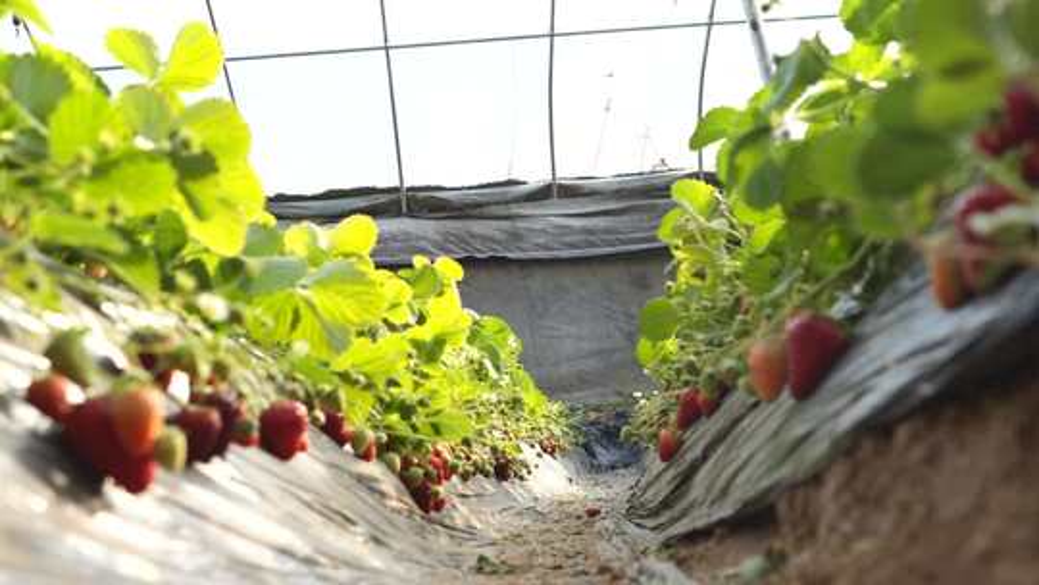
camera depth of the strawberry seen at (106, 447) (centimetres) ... 73.6
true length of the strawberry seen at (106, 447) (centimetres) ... 4.9
